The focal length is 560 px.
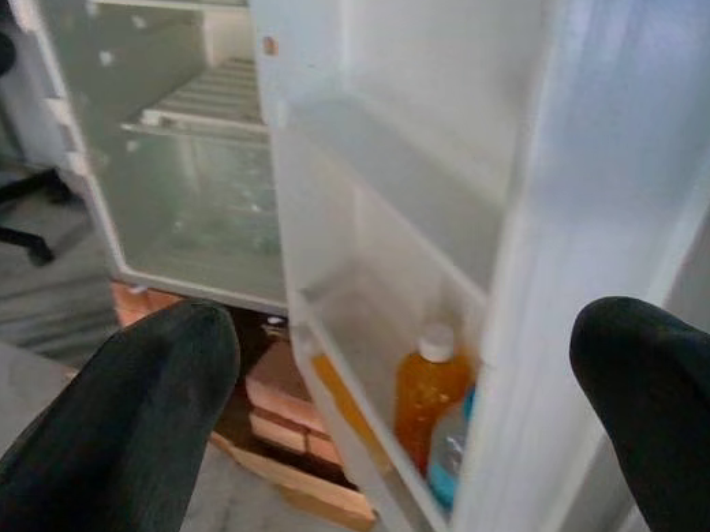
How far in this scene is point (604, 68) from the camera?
0.647 feet

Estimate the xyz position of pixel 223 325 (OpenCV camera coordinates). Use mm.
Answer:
(-23, 11, 98)

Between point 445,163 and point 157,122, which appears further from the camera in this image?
point 157,122

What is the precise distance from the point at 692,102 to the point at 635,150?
1.03 inches

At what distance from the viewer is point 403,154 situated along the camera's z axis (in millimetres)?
427

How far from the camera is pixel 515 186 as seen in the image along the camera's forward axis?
226 millimetres

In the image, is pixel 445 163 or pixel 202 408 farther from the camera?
pixel 445 163

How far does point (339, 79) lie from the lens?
0.51 metres

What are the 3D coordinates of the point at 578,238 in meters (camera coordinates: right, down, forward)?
(0.098, -0.012, 0.242)

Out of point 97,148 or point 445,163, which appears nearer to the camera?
point 445,163

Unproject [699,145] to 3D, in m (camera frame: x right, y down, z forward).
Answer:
(0.141, -0.049, 0.224)

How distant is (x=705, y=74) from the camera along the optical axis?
0.21 m

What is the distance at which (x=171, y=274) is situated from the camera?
0.93 metres

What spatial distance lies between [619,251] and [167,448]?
0.767 ft

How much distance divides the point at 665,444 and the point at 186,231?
97.4 centimetres

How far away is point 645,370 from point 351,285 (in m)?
0.57

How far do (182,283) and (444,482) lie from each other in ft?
2.01

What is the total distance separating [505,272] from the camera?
0.25m

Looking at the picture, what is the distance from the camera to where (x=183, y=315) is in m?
0.09

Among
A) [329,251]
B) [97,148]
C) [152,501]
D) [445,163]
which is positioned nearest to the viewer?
[152,501]

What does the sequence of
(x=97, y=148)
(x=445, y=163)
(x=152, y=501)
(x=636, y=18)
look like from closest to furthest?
(x=152, y=501), (x=636, y=18), (x=445, y=163), (x=97, y=148)

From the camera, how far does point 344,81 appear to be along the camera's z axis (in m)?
0.51

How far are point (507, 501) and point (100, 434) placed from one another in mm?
362
